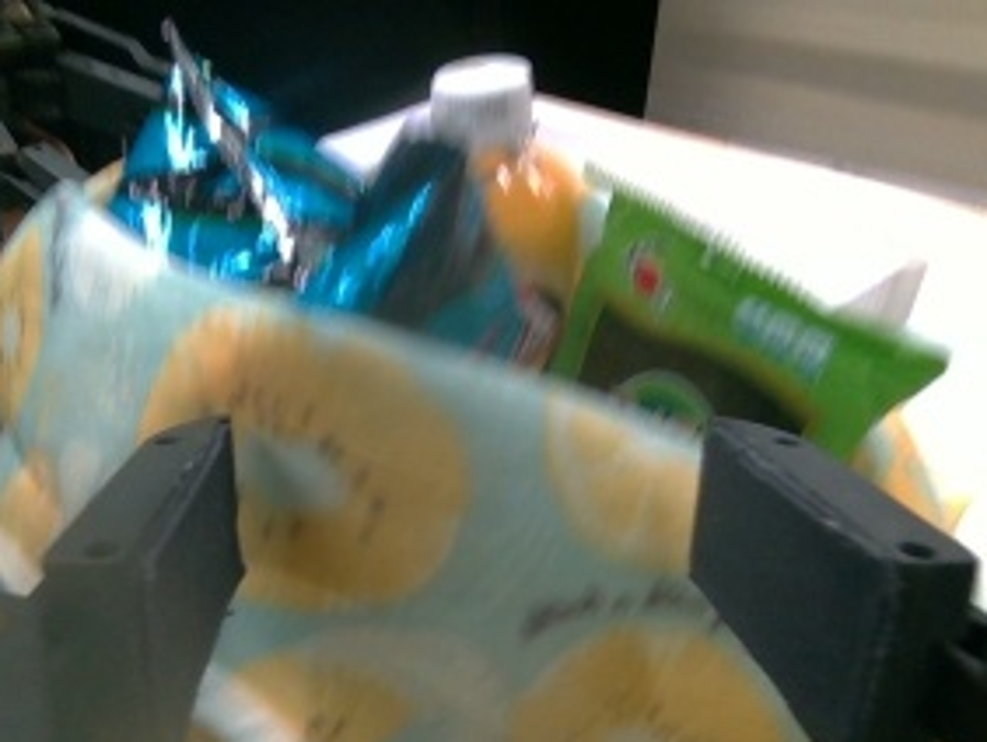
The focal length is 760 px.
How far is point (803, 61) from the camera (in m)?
1.465
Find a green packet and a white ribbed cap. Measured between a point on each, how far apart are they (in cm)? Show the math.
Green packet: at (701, 337), depth: about 20.6 cm
White ribbed cap: at (484, 82), depth: about 22.0 cm
Offset in the image plane: about 9.5 cm
Depth offset = 22.0 - 20.6 = 1.4 cm
Total distance = sqrt(offset in the image plane^2 + depth offset^2) = sqrt(9.5^2 + 1.4^2) = 9.6 cm
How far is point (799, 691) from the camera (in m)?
0.078
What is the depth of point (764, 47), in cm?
151.4
